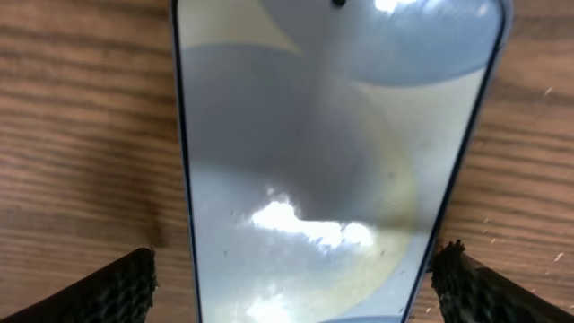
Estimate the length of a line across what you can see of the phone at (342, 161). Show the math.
Actual size ≈ 8.3 cm
Endpoints: (183, 161), (460, 161)
Size in pixels = 460 − 183 = 277 px
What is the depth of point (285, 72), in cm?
7.7
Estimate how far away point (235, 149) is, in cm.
8.6
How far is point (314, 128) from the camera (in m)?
0.082
